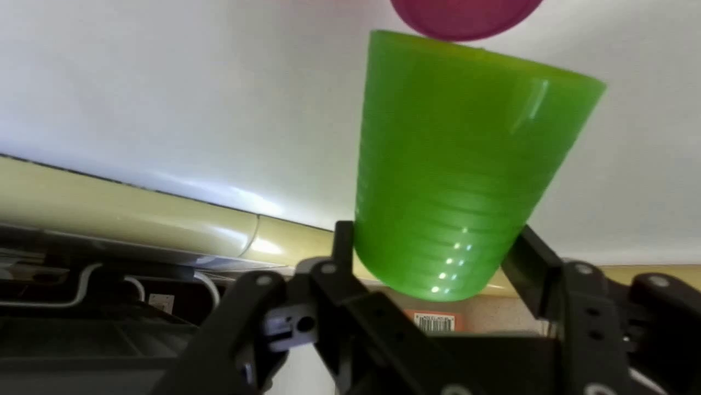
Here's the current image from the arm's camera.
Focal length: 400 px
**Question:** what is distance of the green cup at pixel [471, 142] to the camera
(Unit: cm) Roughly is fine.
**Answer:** 9

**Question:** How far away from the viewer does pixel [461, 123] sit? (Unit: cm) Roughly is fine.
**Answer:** 9

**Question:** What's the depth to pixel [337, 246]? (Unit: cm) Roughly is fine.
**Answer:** 14

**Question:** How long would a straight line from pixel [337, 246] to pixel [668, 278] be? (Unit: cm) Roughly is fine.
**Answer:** 10

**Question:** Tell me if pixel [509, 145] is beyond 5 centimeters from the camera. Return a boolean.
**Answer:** true

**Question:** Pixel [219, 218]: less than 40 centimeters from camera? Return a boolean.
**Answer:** true

